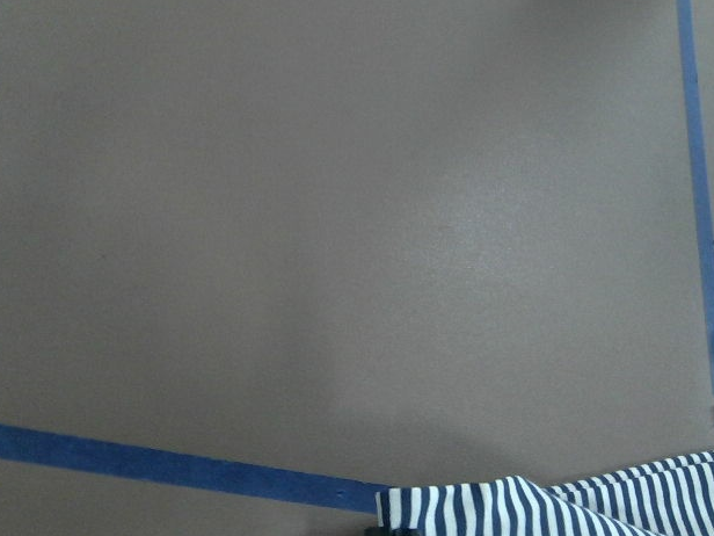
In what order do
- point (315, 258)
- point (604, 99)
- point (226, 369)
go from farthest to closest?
point (604, 99)
point (315, 258)
point (226, 369)

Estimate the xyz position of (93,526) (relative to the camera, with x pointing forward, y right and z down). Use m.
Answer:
(0.167, -0.082, 0.081)

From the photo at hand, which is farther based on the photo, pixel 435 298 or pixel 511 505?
pixel 435 298

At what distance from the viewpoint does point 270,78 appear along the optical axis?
9.22 inches

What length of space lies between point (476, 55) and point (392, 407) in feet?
0.580

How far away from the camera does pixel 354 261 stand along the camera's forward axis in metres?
0.216

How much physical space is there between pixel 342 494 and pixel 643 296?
0.532ft

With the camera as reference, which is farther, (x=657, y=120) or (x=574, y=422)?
(x=657, y=120)

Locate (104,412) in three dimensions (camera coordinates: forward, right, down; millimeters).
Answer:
(178, -83, 48)

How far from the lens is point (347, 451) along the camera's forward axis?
0.631 feet

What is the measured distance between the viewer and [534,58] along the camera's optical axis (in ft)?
0.907

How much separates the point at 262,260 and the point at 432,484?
104 millimetres

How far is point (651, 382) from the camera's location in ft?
0.764

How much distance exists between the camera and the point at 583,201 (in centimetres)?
25.5

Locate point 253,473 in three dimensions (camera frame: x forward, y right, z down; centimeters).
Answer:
(18.2, -3.5, 7.0)

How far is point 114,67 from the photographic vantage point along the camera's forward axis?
0.218 m

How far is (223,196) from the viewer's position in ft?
0.694

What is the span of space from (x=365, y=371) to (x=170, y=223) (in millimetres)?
92

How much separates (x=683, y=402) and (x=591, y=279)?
65 mm

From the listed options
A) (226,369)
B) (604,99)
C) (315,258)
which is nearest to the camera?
(226,369)

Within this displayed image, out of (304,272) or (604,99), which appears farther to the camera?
(604,99)

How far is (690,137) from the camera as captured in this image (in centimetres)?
28.6

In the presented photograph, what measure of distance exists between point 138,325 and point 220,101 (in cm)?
9.8
